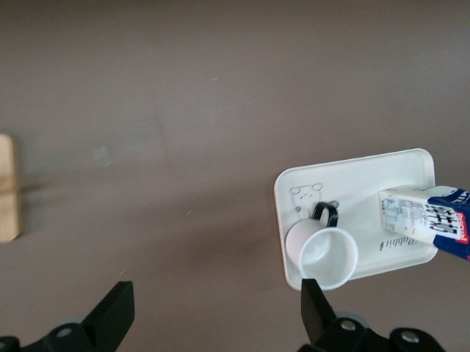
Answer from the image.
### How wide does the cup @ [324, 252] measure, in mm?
93

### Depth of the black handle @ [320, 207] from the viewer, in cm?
48.9

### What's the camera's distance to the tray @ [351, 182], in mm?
510

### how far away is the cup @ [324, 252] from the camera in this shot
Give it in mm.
515

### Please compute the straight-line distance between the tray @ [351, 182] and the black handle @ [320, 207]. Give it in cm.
7.7

